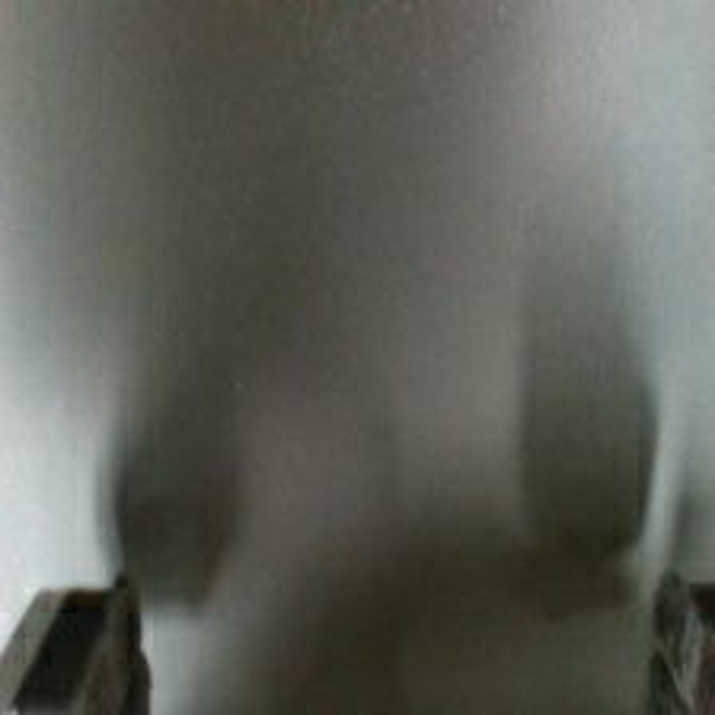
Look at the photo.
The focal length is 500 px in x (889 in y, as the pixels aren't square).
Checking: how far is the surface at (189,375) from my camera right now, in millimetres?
82 mm
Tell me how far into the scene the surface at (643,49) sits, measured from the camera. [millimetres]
75 mm
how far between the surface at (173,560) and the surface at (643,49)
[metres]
0.089 m
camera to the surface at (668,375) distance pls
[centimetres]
8.7 cm
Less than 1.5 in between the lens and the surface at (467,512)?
No
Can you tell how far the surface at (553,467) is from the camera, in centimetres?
8.9 cm
